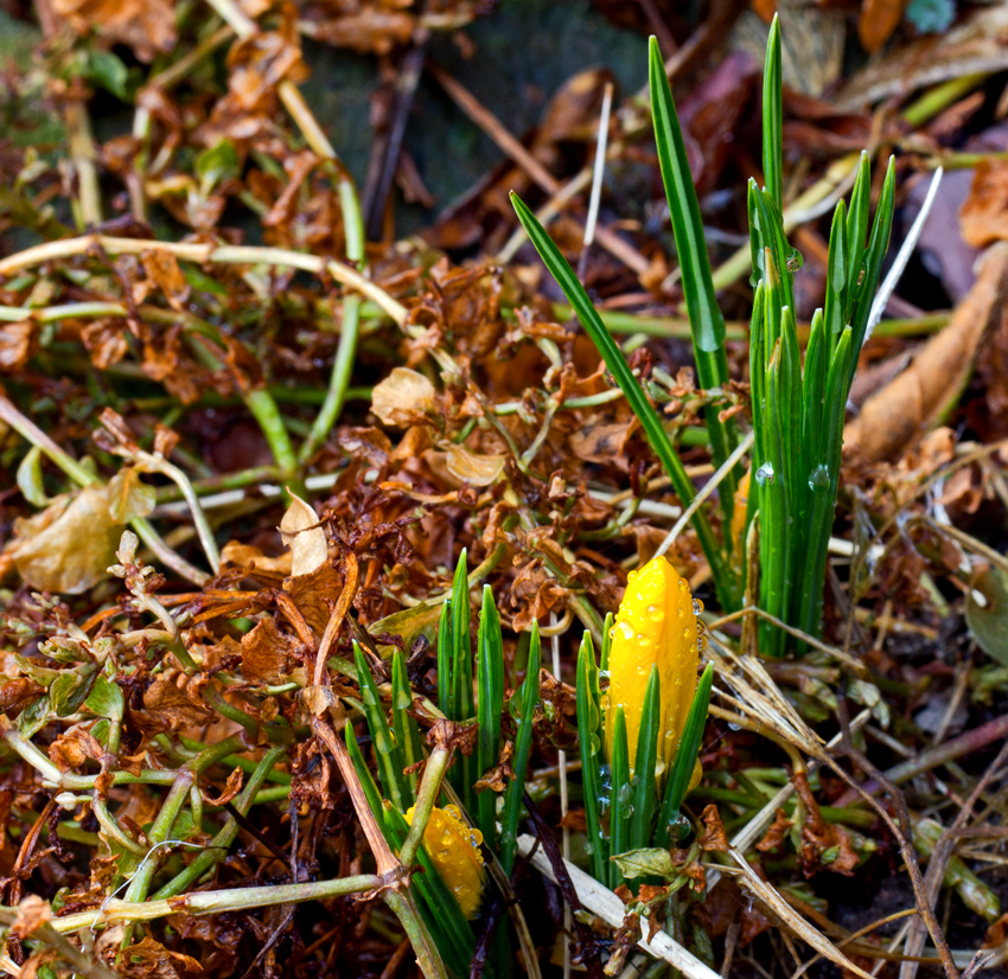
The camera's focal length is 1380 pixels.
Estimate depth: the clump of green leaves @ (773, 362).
18.8 cm
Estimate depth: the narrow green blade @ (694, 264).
21.0 cm
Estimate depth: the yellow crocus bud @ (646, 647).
18.7 cm
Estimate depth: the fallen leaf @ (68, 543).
24.3 cm
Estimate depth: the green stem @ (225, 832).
19.8 cm
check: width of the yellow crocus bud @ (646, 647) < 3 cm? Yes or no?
yes
